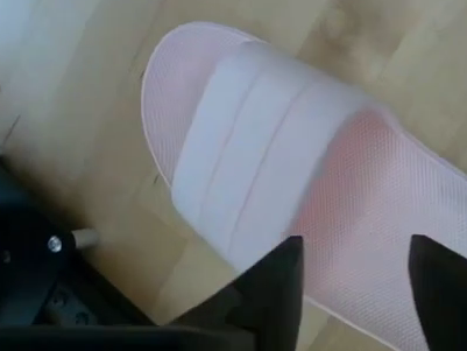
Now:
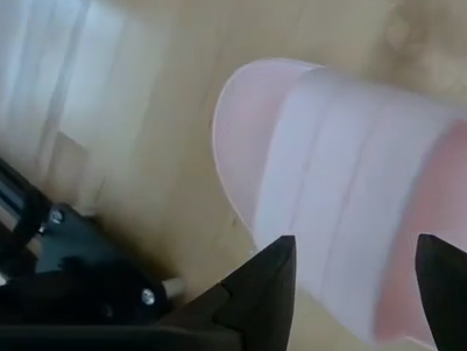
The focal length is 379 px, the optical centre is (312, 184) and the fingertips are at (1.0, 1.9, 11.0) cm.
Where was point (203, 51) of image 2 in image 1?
[142, 4]
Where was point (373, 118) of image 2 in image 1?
[296, 96]
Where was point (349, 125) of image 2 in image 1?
[271, 99]
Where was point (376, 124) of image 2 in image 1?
[298, 102]
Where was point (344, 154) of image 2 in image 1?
[265, 126]
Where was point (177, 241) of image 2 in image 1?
[93, 193]
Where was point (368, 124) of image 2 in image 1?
[291, 101]
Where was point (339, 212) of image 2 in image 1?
[255, 178]
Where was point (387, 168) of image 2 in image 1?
[302, 143]
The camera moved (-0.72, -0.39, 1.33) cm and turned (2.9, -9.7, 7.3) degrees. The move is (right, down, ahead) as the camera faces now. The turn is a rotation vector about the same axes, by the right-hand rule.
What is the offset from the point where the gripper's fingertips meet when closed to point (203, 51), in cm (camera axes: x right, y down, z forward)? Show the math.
In image 1: (142, 4)
Lens distortion: small
Corrected for the turn = (142, 4) rotated by (-2.9, 9.7, -7.3) degrees = (199, 54)
Parallax in x = 199 − 203 = -4 px, too small to triangulate
Depth by eye ≈ 24.7 cm
Right of the camera = (x − centre x) × depth ÷ focal length = (203 − 312) × 24.7 ÷ 379 = -7.1 cm
Down from the camera = (y − centre y) × depth ÷ focal length = (51 − 184) × 24.7 ÷ 379 = -8.7 cm
From the fingertips = (right, down, depth) − fingertips = (-7.1, -8.7, 24.7) − (1.0, 1.9, 11.0) = (-8.1, -10.6, 13.7) cm
Is that point where the fingertips would close? no
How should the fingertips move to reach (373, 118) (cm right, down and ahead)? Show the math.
In image 1: (296, 96)
Lens distortion: small
Corrected for the turn = (296, 96) rotated by (-2.9, 9.7, -7.3) degrees = (350, 114)
Parallax in x = 350 − 373 = -23 px
Pixels from centre = 350 − 312 = 38 px
Depth = (focal length × move right − pixels from centre × move ahead) ÷ parallax = (379 × (-0.72) − 38 × 1.33) ÷ (-23) = (-272.88 − 50.54) ÷ (-23) = -323.42 ÷ (-23) = 14.1 cm
Right of the camera = (x − centre x) × depth ÷ focal length = (373 − 312) × 14.1 ÷ 379 = 2.3 cm
Down from the camera = (y − centre y) × depth ÷ focal length = (118 − 184) × 14.1 ÷ 379 = -2.5 cm
From the fingertips = (right, down, depth) − fingertips = (2.3, -2.5, 14.1) − (1.0, 1.9, 11.0) = (1.3, -4.4, 3.1) cm
Is that point where the fingertips would close? no
